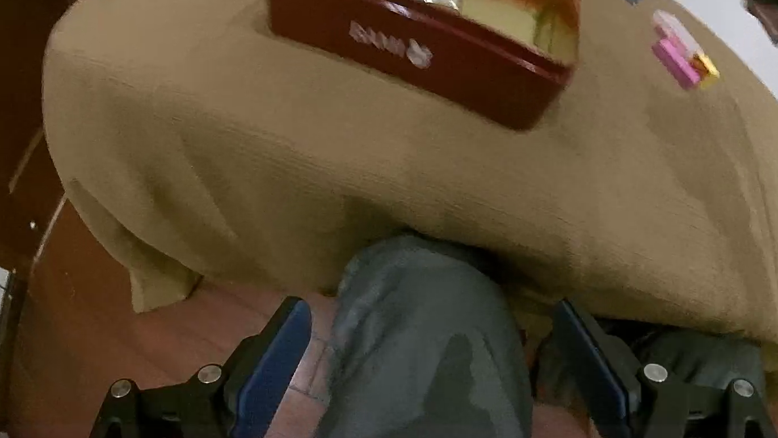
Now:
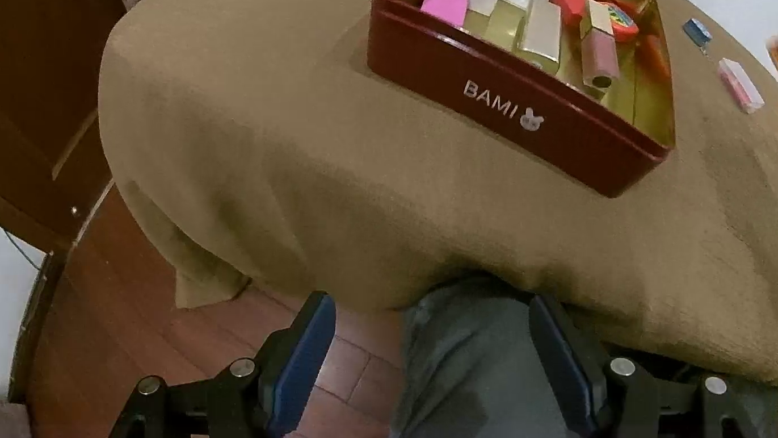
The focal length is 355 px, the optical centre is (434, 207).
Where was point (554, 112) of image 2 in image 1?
moved
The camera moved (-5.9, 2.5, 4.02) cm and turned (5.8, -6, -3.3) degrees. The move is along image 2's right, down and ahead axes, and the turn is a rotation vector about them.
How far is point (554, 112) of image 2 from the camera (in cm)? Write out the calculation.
Same point in image 1: it moved, so can't triangulate
Depth by eye ≈ 16.4 cm
